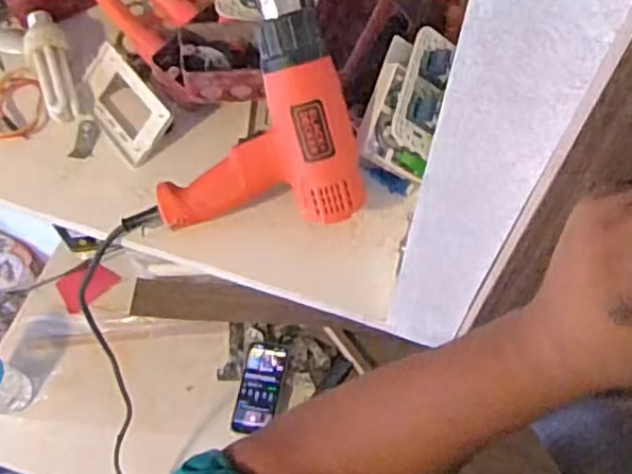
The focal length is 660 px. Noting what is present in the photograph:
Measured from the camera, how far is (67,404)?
1.215 meters

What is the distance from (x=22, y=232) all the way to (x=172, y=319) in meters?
0.914

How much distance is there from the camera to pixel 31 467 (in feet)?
3.891

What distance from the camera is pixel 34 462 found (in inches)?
46.87

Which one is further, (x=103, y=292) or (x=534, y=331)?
(x=103, y=292)

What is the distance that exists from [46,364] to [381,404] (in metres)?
1.004

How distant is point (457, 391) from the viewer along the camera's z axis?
33.1 cm

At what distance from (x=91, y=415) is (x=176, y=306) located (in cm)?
25.7

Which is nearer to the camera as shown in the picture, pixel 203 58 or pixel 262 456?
pixel 262 456

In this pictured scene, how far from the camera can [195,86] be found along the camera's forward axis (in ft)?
2.011

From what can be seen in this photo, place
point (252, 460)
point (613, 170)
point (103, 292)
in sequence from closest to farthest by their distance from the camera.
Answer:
point (613, 170) < point (252, 460) < point (103, 292)

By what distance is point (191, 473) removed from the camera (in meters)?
0.390

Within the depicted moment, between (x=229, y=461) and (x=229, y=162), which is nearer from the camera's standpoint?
(x=229, y=461)

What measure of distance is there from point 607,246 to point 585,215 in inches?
0.75

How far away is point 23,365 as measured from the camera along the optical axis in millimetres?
1188

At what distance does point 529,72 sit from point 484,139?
5.4 cm

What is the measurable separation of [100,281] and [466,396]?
103.2cm

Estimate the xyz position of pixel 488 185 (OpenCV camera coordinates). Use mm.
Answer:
(98, -29, 377)

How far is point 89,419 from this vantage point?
4.030ft

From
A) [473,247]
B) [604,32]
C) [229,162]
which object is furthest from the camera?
[229,162]

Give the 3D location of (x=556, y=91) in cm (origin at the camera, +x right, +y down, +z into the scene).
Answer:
(10.9, -6.5, 30.0)

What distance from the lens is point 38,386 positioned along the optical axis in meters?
1.197

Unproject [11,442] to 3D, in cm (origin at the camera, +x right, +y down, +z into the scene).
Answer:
(-54.5, 37.0, 117.2)
